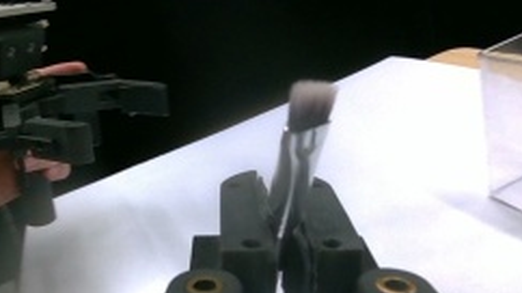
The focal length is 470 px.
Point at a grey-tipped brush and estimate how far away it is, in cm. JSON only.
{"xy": [311, 100], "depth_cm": 7.3}
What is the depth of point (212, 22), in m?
1.076
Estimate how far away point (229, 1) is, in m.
1.073
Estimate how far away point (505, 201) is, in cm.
30.1
